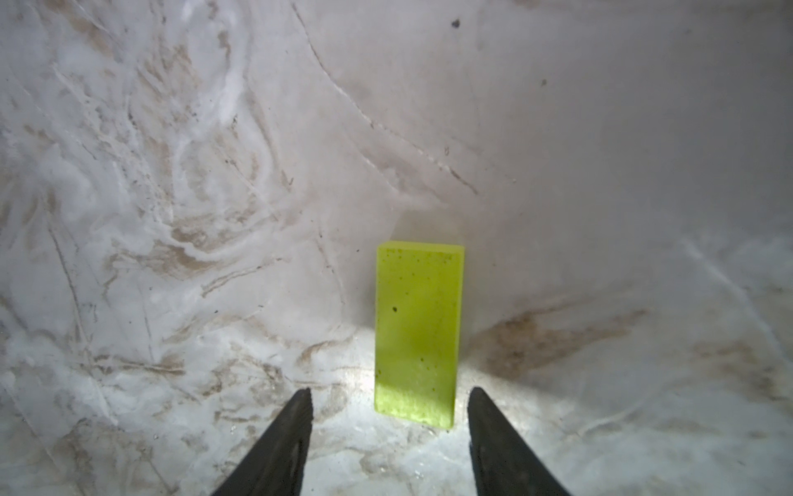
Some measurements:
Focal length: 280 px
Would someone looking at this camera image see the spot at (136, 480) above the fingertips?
no
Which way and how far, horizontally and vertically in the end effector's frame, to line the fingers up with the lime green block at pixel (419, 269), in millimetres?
right: 9, up: 41
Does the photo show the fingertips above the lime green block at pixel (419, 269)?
no
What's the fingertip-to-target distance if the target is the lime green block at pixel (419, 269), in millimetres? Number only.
45
